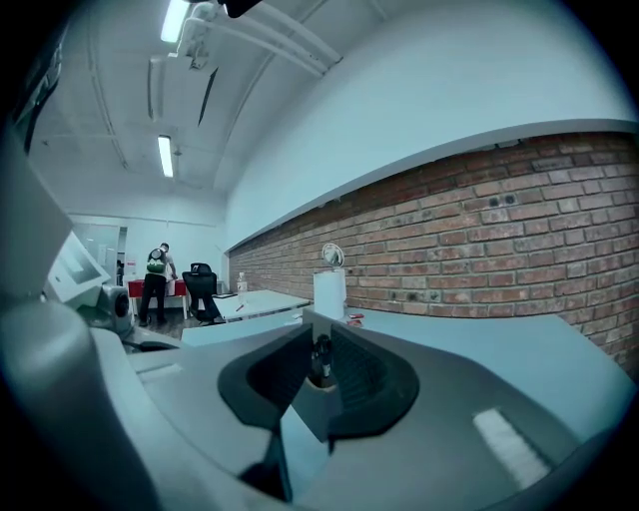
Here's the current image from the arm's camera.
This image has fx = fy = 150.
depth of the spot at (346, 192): 80.6 cm
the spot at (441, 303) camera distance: 48.7 cm
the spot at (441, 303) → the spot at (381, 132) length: 79.2 cm
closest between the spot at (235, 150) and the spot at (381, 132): The spot at (381, 132)
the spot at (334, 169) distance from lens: 77.3 cm
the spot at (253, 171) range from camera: 192.5 cm
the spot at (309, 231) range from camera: 111.2 cm
